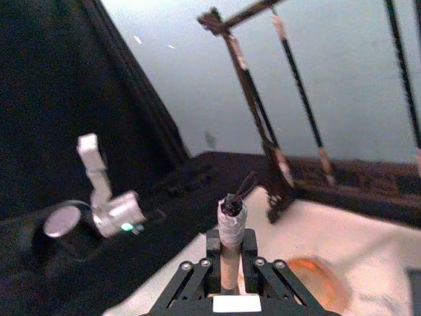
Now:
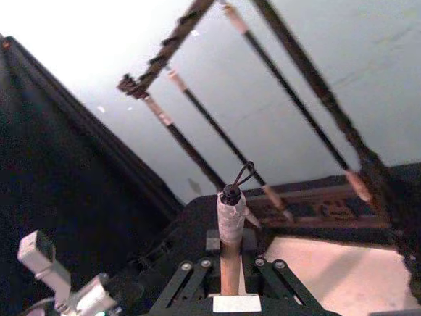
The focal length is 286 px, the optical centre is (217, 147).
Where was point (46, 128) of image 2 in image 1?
[78, 45]
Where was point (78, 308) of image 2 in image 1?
[111, 214]
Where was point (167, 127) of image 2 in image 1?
[240, 71]
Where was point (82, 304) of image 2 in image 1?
[116, 212]
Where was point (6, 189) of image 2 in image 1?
[30, 94]
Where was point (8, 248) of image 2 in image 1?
[22, 151]
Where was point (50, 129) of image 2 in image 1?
[82, 47]
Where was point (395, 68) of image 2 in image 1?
out of view
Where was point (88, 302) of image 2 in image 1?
[121, 211]
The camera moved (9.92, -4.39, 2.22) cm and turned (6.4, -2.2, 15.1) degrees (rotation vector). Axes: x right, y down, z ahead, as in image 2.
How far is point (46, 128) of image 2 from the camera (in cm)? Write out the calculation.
Match in image 1: (78, 45)
Lens distortion: small
Corrected for the turn = (78, 45) rotated by (-6.4, 2.2, -15.1) degrees = (78, 117)
Disparity in x = 78 − 46 = 32 px
Pixels from centre = 78 − 217 = -139 px
Depth = (focal length × move right − pixels from centre × move ahead) ÷ disparity = (286 × 9.92 − (-139) × 2.22) ÷ 32 = (2837.12 − (-308.58)) ÷ 32 = 3145.7 ÷ 32 = 98.3 cm
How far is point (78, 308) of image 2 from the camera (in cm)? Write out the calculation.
Match in image 1: (111, 214)
Lens distortion: small
Corrected for the turn = (111, 214) rotated by (-6.4, 2.2, -15.1) degrees = (145, 272)
Disparity in x = 145 − 78 = 67 px
Pixels from centre = 145 − 217 = -72 px
Depth = (focal length × move right − pixels from centre × move ahead) ÷ disparity = (286 × 9.92 − (-72) × 2.22) ÷ 67 = (2837.12 − (-159.84)) ÷ 67 = 2996.96 ÷ 67 = 44.7 cm
